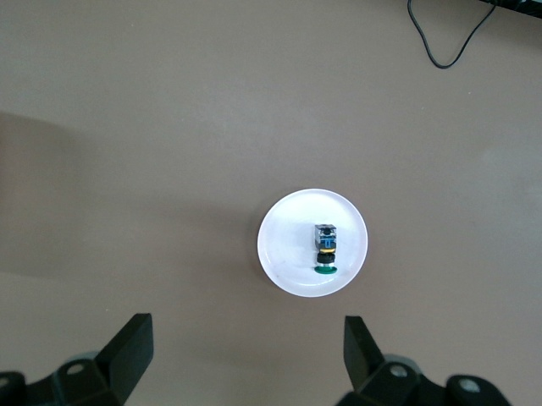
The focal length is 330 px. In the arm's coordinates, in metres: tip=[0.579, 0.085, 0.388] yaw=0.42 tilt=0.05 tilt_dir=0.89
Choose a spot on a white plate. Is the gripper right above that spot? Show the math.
White plate: pixel (286, 249)
Where the gripper would land: (254, 218)
Offset right in the picture: about 0.052 m
Offset up in the picture: about -0.055 m
Picture right, in the arm's axes = (cos(yaw), sin(yaw)) = (cos(0.42), sin(0.42)) = (0.913, 0.408)
Picture up, in the arm's axes = (-sin(yaw), cos(yaw)) = (-0.408, 0.913)
Move = offset right * picture right + offset up * picture up = 0.052 * (0.913, 0.408) + (-0.055) * (-0.408, 0.913) = (0.070, -0.029) m
New position = tip + move = (0.579, 0.085) + (0.070, -0.029) = (0.649, 0.056) m
Length of the move = sqrt(0.070^2 + (-0.029)^2) = 0.076 m
Lined up (within 0.02 m)? 0.076 >= 0.02, so no
